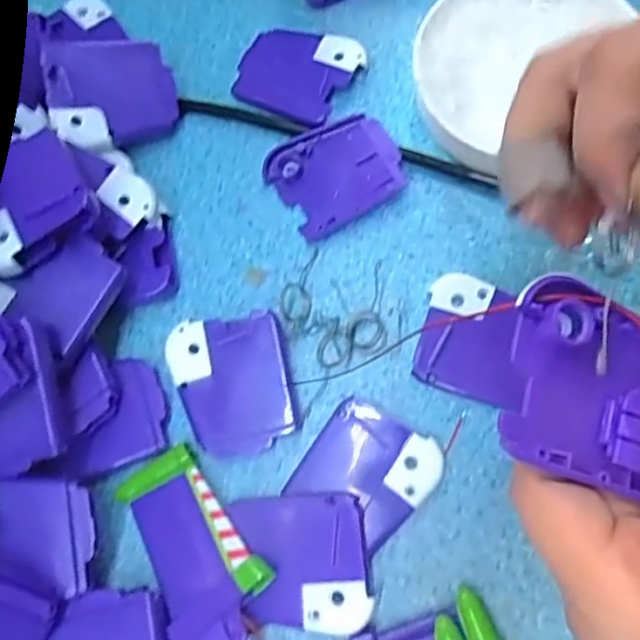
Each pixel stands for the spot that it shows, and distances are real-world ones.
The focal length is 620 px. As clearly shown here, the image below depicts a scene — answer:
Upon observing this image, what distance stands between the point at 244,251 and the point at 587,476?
0.627 ft

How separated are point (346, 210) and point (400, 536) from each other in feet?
0.494

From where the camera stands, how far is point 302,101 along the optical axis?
31.2cm

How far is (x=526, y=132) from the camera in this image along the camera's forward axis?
177 mm

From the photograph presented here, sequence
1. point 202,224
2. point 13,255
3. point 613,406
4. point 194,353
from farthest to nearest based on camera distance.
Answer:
point 202,224 > point 194,353 > point 13,255 > point 613,406

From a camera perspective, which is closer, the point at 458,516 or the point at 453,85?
the point at 458,516

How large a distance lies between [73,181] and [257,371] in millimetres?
111

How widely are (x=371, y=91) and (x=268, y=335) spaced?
0.460 feet

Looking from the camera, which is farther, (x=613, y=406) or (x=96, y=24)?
(x=96, y=24)

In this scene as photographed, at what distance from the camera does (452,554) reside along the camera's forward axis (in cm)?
25.6

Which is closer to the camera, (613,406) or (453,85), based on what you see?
(613,406)

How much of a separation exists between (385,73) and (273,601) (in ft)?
0.838

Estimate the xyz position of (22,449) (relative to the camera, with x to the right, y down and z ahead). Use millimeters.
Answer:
(-116, 51, 242)

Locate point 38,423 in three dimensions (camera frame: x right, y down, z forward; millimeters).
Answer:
(-109, 40, 240)

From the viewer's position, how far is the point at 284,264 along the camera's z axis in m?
0.298

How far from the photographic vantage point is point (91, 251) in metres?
0.269

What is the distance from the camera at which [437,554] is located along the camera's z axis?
257 millimetres

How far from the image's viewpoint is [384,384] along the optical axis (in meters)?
0.278

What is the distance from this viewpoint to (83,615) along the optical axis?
0.237m

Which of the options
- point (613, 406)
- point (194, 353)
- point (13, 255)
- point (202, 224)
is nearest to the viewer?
point (613, 406)

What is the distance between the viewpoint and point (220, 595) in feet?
0.793

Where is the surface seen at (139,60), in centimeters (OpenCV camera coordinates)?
(-8.9, -12.9, 30.7)

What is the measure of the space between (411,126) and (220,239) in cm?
11.1
